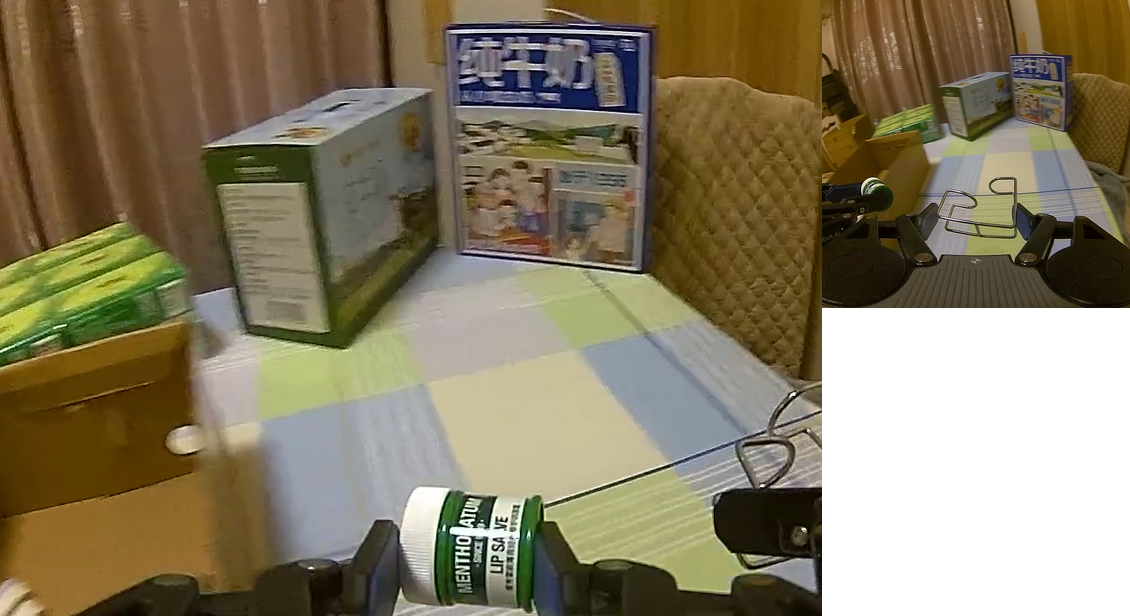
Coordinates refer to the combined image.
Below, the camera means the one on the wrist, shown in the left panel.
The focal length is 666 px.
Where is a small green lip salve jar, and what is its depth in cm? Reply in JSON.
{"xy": [471, 561], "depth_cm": 13.4}
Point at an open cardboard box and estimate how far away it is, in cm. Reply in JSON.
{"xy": [42, 468], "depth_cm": 43.0}
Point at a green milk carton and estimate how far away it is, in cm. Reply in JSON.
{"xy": [327, 219], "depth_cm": 57.2}
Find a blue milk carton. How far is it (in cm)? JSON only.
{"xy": [554, 148], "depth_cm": 70.2}
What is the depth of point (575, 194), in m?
0.723
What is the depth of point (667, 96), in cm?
78.9
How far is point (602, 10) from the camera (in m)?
0.741
